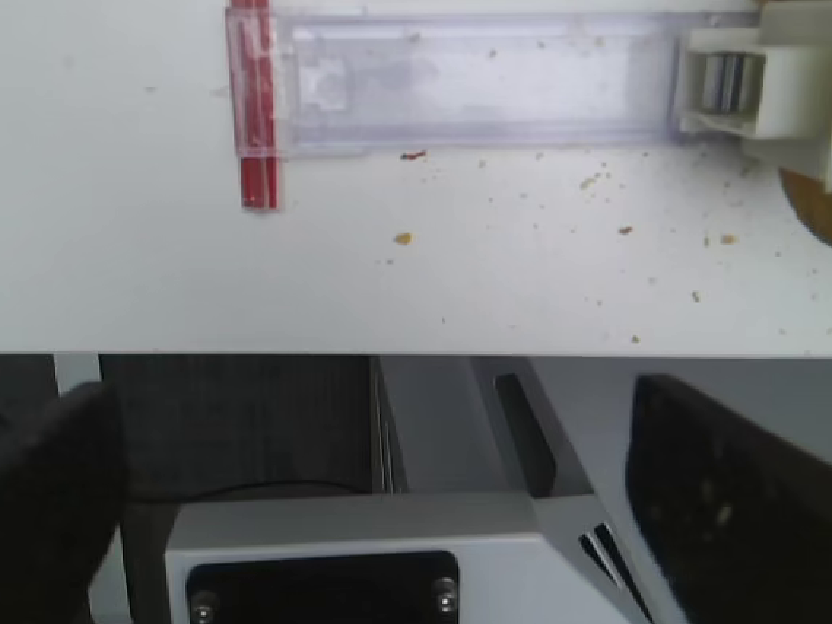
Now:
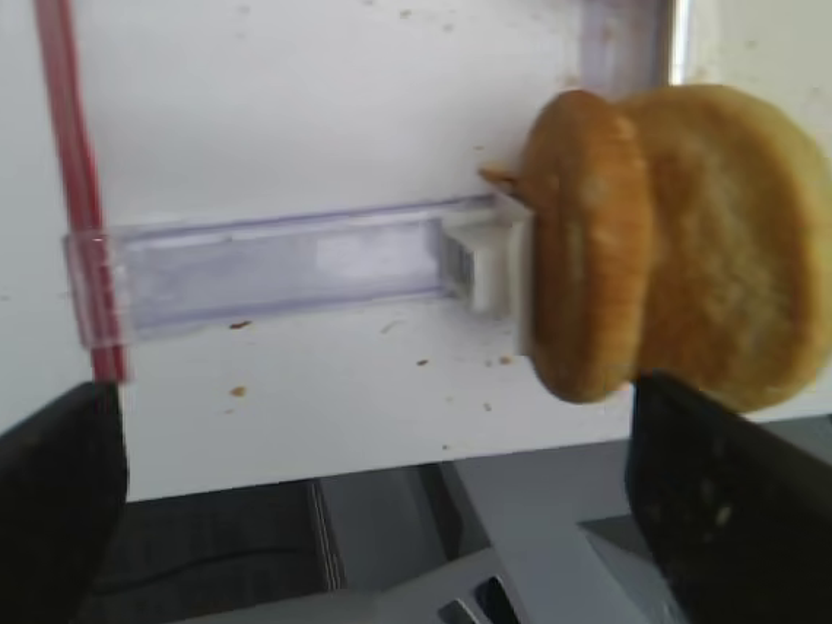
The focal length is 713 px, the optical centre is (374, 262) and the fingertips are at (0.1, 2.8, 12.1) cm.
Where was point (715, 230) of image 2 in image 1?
out of view
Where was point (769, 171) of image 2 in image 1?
out of view
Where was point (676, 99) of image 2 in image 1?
out of view
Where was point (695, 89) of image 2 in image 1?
out of view
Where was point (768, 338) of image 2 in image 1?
out of view
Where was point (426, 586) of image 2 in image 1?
[561, 509]
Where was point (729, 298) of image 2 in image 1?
out of view
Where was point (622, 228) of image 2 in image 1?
out of view
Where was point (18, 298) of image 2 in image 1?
[166, 89]
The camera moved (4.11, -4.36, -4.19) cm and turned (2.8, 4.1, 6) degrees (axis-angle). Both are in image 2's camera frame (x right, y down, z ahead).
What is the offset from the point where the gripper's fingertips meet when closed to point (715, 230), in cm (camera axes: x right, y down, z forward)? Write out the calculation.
In image 1: out of view, so can't triangulate
Estimated depth: about 17.8 cm
Right of the camera = (x - centre x) * depth / focal length = (715 - 374) * 17.8 / 713 = 8.5 cm
Down from the camera = (y - centre y) * depth / focal length = (230 - 262) * 17.8 / 713 = -0.8 cm
Offset = (right, down, depth) - fingertips = (8.5, -0.8, 17.8) - (0.1, 2.8, 12.1) = (8.4, -3.6, 5.7) cm
Would the fingertips close on that exact spot? no
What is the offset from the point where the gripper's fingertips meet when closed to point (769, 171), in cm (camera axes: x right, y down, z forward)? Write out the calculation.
In image 1: out of view, so can't triangulate
Estimated depth: about 16.5 cm
Right of the camera = (x - centre x) * depth / focal length = (769 - 374) * 16.5 / 713 = 9.1 cm
Down from the camera = (y - centre y) * depth / focal length = (171 - 262) * 16.5 / 713 = -2.1 cm
Offset = (right, down, depth) - fingertips = (9.1, -2.1, 16.5) - (0.1, 2.8, 12.1) = (9.0, -4.9, 4.4) cm
Would the fingertips close on that exact spot? no
